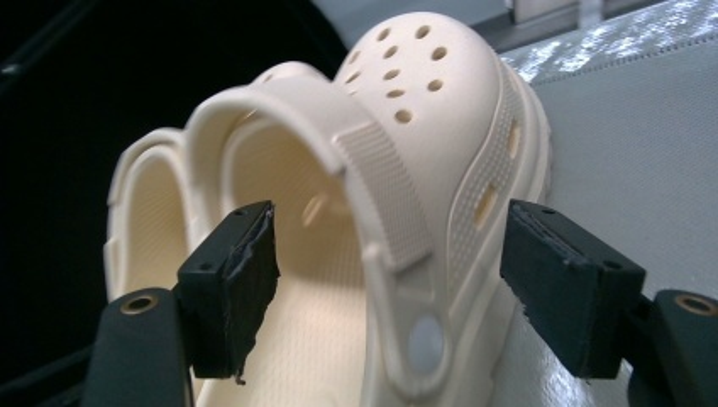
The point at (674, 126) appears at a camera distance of 18.9 cm.
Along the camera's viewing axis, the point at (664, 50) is 21.6 cm out.
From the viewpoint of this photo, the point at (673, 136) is 18.7 cm away.
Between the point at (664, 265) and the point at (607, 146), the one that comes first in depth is the point at (664, 265).
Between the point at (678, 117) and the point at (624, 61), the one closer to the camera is the point at (678, 117).
